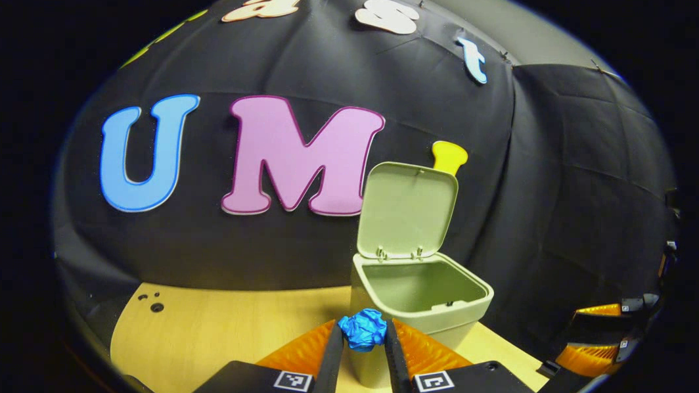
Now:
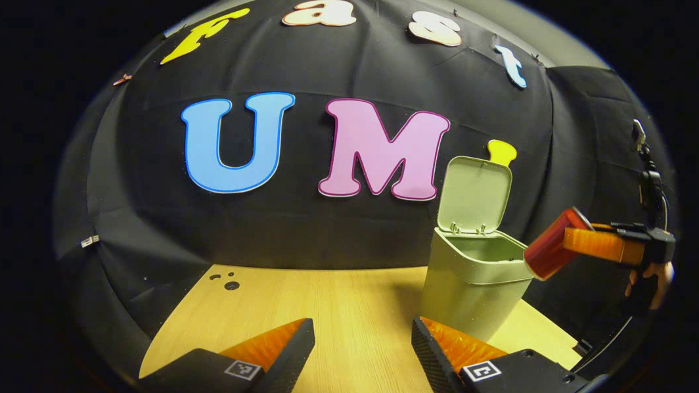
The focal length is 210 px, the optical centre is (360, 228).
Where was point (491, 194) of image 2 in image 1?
[430, 208]
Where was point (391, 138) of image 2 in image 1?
[307, 141]
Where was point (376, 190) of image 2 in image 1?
[290, 206]
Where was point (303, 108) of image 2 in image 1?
[210, 111]
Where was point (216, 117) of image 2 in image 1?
[126, 128]
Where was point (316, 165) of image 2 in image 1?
[220, 178]
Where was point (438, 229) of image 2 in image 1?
[359, 256]
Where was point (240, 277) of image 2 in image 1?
[164, 298]
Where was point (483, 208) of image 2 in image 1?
[419, 225]
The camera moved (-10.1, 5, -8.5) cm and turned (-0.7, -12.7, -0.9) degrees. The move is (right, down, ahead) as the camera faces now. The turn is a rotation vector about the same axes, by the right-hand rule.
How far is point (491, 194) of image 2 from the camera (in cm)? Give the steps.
Same point in image 1: (430, 208)
Lens distortion: too large to triangulate
Depth by eye ≈ 43.8 cm
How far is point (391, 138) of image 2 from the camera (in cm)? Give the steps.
Same point in image 1: (307, 141)
Lens distortion: too large to triangulate
Depth by eye ≈ 50.8 cm
